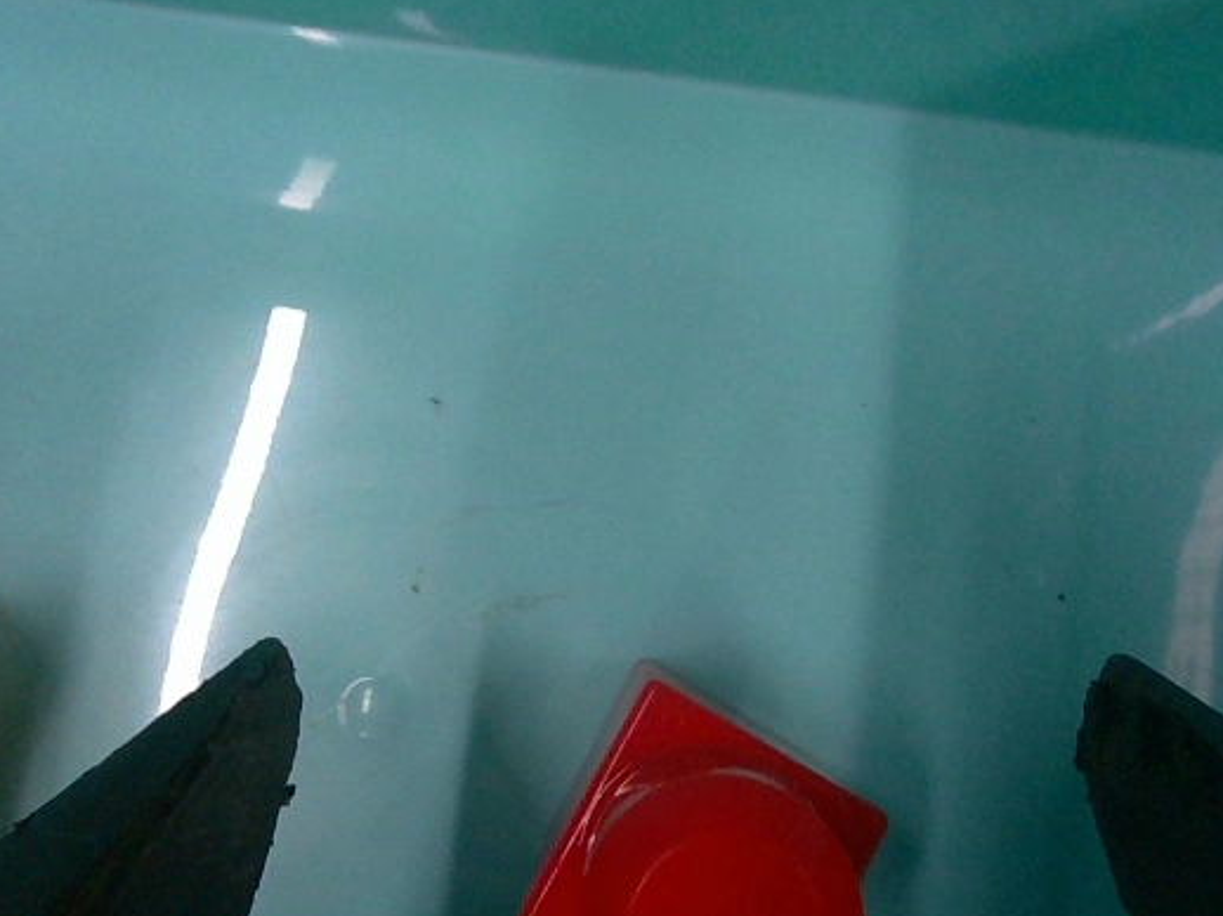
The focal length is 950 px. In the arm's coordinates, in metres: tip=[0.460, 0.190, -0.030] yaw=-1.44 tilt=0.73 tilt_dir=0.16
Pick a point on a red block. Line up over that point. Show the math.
Red block: pixel (704, 879)
Where the gripper would land: (674, 678)
Gap right in the picture: about 0.002 m
Gap up in the picture: about -0.017 m
Picture right, in the arm's axes = (cos(yaw), sin(yaw)) = (cos(-1.44), sin(-1.44)) = (0.130, -0.991)
Picture up, in the arm's axes = (-sin(yaw), cos(yaw)) = (0.991, 0.130)
Move = gap right * picture right + gap up * picture up = 0.002 * (0.130, -0.991) + (-0.017) * (0.991, 0.130) = (-0.017, -0.004) m
New position = tip + move = (0.460, 0.190) + (-0.017, -0.004) = (0.443, 0.186) m
Distance to move = sqrt((-0.017)^2 + (-0.004)^2) = 0.017 m
Lined up before moving (within 0.02 m)? 0.017 < 0.02, so yes
